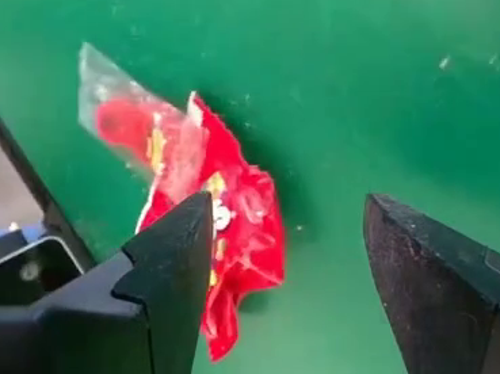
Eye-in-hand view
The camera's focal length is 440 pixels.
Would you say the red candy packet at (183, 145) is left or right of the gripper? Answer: left
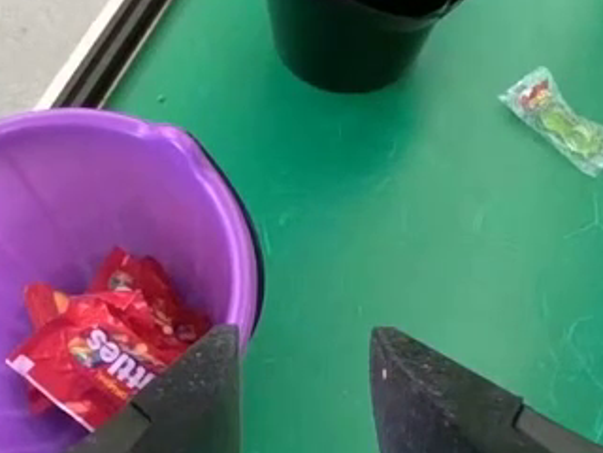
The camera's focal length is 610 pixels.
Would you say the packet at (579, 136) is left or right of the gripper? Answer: right
